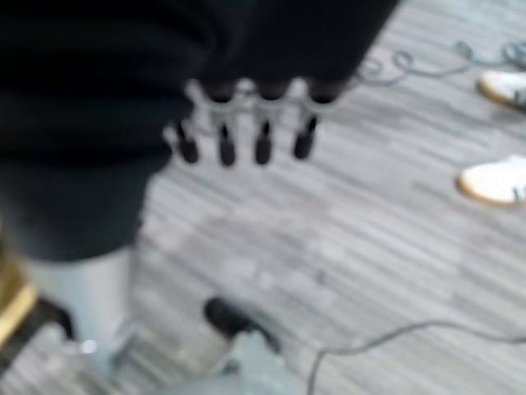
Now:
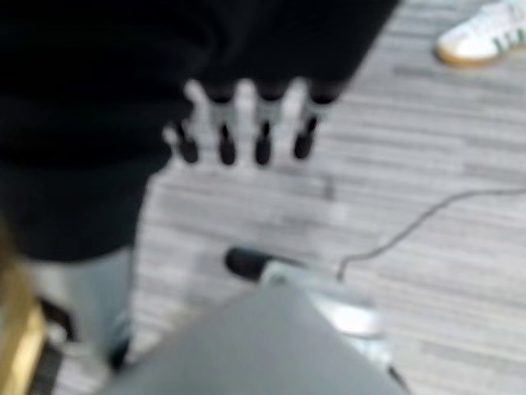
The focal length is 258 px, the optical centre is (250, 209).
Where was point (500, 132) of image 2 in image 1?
[496, 275]
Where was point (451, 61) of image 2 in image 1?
[469, 194]
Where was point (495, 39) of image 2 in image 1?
[514, 189]
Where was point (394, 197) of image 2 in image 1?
[379, 302]
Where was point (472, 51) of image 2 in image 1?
[489, 192]
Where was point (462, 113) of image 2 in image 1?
[465, 244]
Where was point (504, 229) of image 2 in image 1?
[472, 370]
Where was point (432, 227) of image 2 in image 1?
[406, 344]
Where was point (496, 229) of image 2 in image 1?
[465, 367]
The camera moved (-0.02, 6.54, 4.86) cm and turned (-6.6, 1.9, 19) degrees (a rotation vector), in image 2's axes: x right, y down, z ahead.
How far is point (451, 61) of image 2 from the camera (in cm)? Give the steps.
Match in image 1: (469, 194)
Lens distortion: small
Corrected for the turn = (469, 194) rotated by (6.6, -1.9, -19) degrees = (439, 95)
Disparity in y = 95 - 61 = 34 px
Pixels from centre = 95 - 209 = -114 px
Depth = (focal length · move down - pixels from centre · move ahead) / disparity = (258 · 6.54 - (-114) · 4.86) / 34 = (1687.32 - (-554.04)) / 34 = 2241.36 / 34 = 65.9 cm
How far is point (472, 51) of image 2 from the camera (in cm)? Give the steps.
Match in image 1: (489, 192)
Lens distortion: small
Corrected for the turn = (489, 192) rotated by (6.6, -1.9, -19) degrees = (458, 87)
Disparity in y = 87 - 51 = 36 px
Pixels from centre = 87 - 209 = -122 px
Depth = (focal length · move down - pixels from centre · move ahead) / disparity = (258 · 6.54 - (-122) · 4.86) / 36 = (1687.32 - (-592.92)) / 36 = 2280.24 / 36 = 63.3 cm
